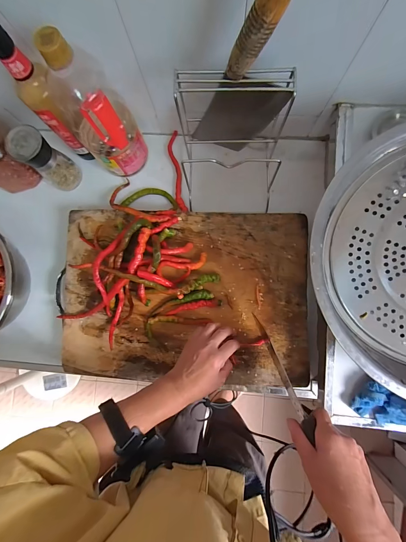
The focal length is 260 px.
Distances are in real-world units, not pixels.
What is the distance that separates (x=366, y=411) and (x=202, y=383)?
0.249m

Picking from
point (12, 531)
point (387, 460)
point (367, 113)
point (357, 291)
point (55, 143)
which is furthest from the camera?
point (387, 460)

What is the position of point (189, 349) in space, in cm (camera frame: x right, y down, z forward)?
(-2.2, 12.6, 41.8)

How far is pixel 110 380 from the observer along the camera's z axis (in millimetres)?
1259

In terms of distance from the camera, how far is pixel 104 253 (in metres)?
0.427

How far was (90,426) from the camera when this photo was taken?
13.04 inches

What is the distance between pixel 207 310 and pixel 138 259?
158 millimetres

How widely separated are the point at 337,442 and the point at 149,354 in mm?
312

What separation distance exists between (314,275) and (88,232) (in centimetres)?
40.5

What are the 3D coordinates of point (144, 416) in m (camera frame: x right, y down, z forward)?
(-0.081, 0.202, 0.357)

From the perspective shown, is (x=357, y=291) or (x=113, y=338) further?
(x=113, y=338)

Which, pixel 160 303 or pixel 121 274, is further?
pixel 160 303

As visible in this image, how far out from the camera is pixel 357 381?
1.286 feet

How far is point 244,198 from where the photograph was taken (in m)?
0.549

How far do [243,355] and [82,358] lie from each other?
29.4 cm

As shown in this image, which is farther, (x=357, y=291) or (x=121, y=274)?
(x=121, y=274)

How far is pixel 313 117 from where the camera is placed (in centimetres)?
47.3

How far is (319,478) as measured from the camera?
28.3cm

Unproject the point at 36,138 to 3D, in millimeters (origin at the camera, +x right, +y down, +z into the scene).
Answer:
(-274, -217, 423)

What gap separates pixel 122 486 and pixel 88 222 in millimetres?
425

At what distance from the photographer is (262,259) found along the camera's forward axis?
1.553ft

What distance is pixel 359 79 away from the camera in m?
0.394

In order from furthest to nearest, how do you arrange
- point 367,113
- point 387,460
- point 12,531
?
point 387,460
point 367,113
point 12,531
